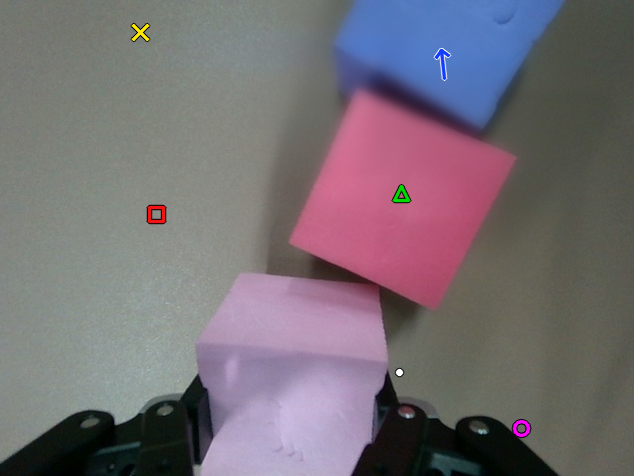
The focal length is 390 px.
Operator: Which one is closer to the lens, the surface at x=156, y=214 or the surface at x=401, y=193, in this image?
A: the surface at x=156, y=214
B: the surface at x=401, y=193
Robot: B
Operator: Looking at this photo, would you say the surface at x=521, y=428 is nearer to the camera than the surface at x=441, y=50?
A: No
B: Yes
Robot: A
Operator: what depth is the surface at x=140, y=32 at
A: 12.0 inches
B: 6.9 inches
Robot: B
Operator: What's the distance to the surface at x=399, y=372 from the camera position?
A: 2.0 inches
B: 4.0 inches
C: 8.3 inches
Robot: C
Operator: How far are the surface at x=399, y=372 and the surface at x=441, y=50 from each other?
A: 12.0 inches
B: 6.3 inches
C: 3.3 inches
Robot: B
